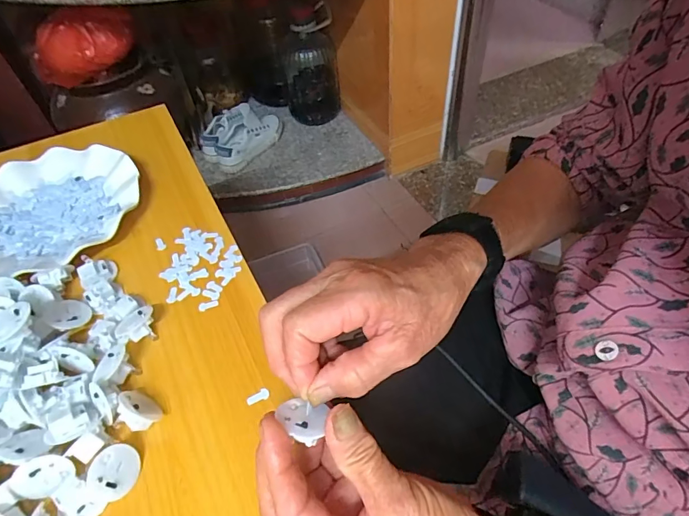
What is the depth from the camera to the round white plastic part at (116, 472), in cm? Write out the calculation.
Edge pixels: (134, 448), (97, 493)
Real span across the line of sight ~ 3.8 cm
Span in pixels = sqrt((134 - 97)**2 + (493 - 448)**2) = 58 px
Focal length ~ 430 px
Depth = focal length * real span / span in pixels = 430 * 3.8 / 58 = 28.2 cm
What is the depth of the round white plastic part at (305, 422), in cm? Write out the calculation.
Edge pixels: (274, 414), (325, 427)
Real span across the line of sight ~ 2.9 cm
Span in pixels = sqrt((325 - 274)**2 + (427 - 414)**2) = 53 px
Depth = focal length * real span / span in pixels = 430 * 2.9 / 53 = 23.5 cm
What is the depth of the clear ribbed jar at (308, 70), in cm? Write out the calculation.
Edge pixels: (303, 2), (316, 125)
Real span across the line of sight ~ 36.1 cm
Span in pixels = sqrt((316 - 303)**2 + (125 - 2)**2) = 124 px
Depth = focal length * real span / span in pixels = 430 * 36.1 / 124 = 125.2 cm
